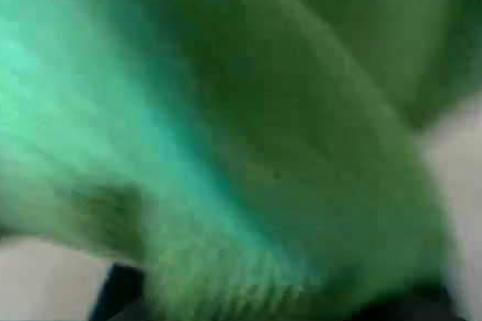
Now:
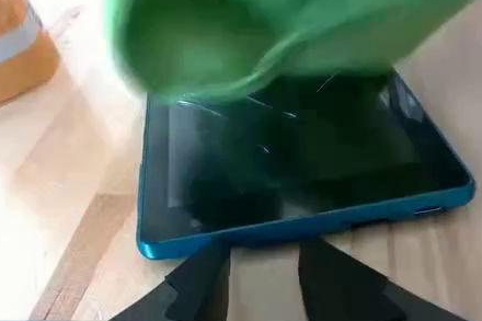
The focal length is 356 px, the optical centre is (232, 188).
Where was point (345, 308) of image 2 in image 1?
on the gripper
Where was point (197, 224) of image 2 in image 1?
out of view
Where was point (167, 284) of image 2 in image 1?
on the gripper
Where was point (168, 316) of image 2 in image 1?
on the gripper
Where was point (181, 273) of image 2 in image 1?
on the gripper
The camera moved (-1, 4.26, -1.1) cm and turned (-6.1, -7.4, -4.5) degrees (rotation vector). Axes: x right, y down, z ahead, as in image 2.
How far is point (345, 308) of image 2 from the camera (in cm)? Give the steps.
Match in image 1: it moves with the camera, so can't triangulate
Estimated depth ~ 7.2 cm
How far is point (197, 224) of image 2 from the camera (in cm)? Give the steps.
Match in image 1: out of view, so can't triangulate
Estimated depth ~ 11.6 cm
